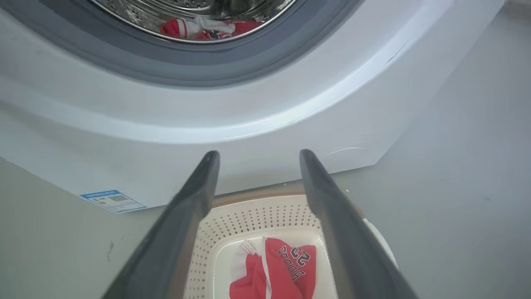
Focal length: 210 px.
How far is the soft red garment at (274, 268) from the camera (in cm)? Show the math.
Actual size ~ 12.6 cm
Opposite edges: (246, 268), (315, 268)
Apparent size = 315 - 246 = 69 px
Depth = focal length * actual size / apparent size = 210 * 12.6 / 69 = 38.3 cm
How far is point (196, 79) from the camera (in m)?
0.227
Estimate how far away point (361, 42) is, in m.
0.226
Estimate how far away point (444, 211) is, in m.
0.439
